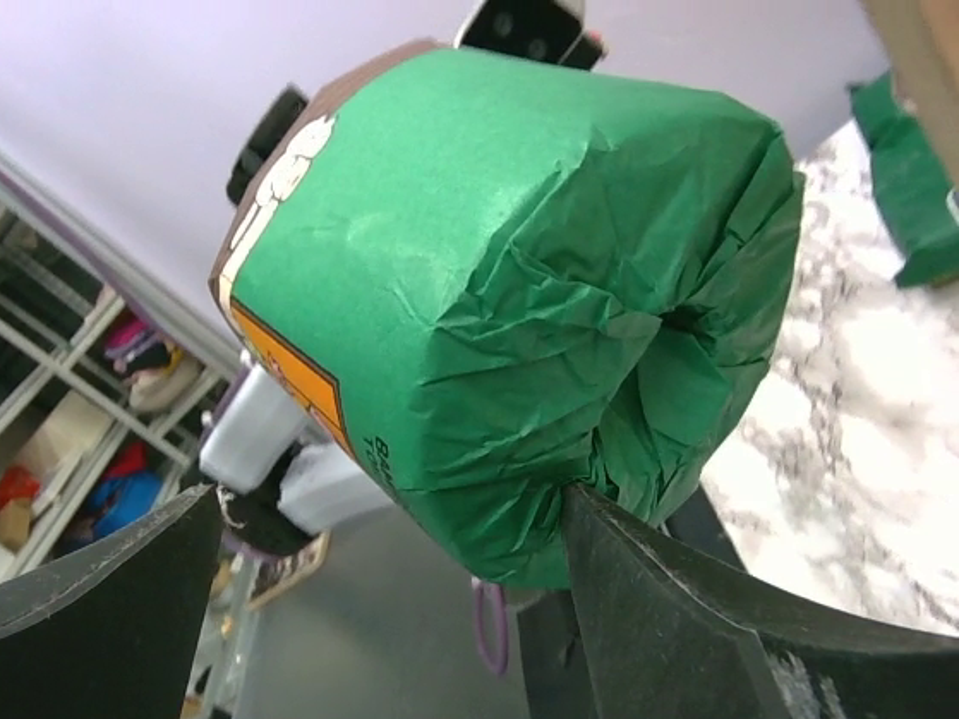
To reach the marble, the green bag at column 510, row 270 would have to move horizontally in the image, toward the right.
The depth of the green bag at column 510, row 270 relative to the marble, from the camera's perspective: closer.
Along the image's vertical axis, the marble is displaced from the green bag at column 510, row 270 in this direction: down.
